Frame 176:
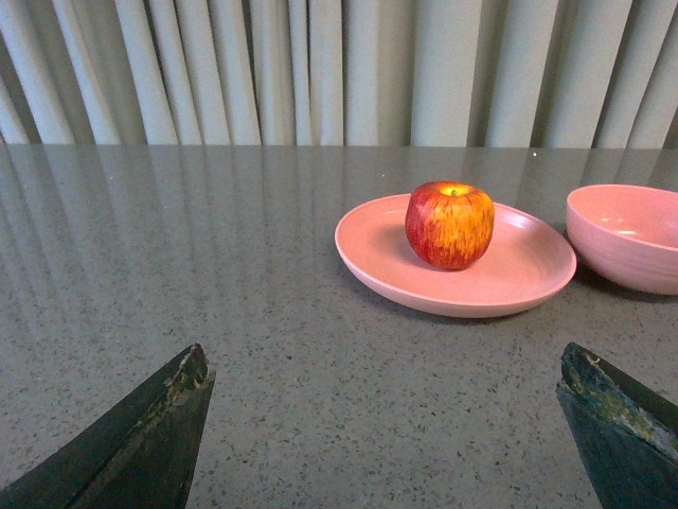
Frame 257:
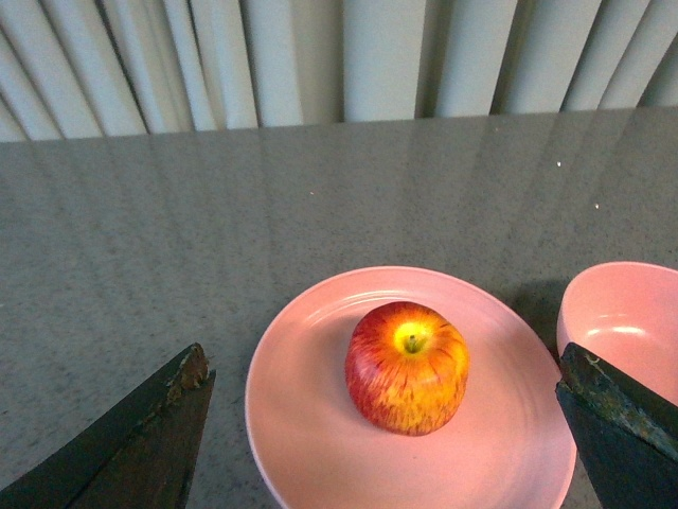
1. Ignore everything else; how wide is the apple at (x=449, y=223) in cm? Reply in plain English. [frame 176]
Around 6.8 centimeters, I'd say.
